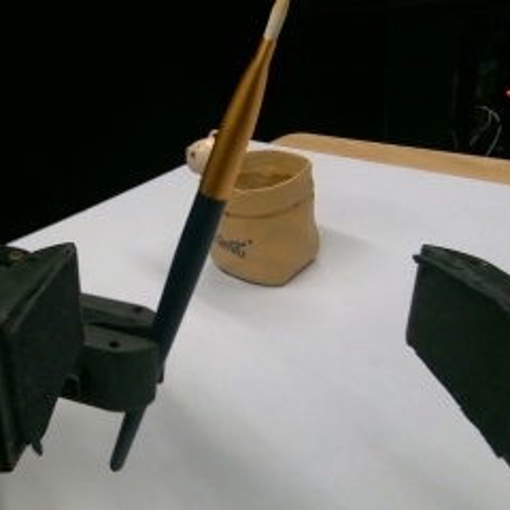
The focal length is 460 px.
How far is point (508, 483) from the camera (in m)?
0.182
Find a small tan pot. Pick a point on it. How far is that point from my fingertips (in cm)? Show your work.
Where the fingertips would meet: pixel (241, 281), depth ≈ 11.2 cm
Small tan pot: pixel (264, 249), depth ≈ 31.3 cm
Ahead = object depth − fingertip depth = 31.3 − 11.2 = 20.1 cm
Right of the fingertips ≈ 3.1 cm
Down from the fingertips ≈ -1.0 cm
Straight-line distance = √(ahead² + right² + down²) = √(20.1² + 3.1² + (-1.0)²) = 20.4 cm
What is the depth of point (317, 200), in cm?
43.0
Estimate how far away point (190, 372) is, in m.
0.270
